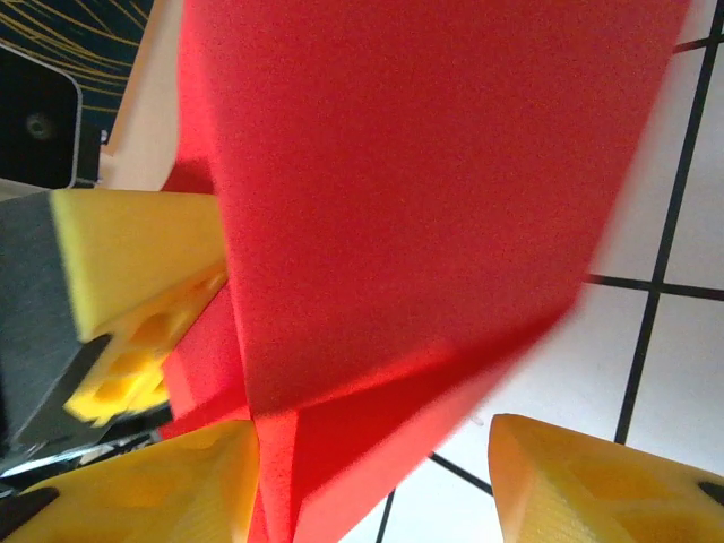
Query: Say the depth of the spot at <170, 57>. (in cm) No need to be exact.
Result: 67 cm
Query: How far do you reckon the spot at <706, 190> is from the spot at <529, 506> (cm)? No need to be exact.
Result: 15 cm
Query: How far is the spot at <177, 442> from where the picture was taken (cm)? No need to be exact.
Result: 8 cm
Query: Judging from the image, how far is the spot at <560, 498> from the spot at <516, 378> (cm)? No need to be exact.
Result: 15 cm
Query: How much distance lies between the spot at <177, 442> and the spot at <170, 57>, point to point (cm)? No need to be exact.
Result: 74 cm
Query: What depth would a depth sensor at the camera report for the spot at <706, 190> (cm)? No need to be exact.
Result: 16 cm
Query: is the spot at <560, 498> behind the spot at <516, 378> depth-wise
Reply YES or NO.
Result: NO
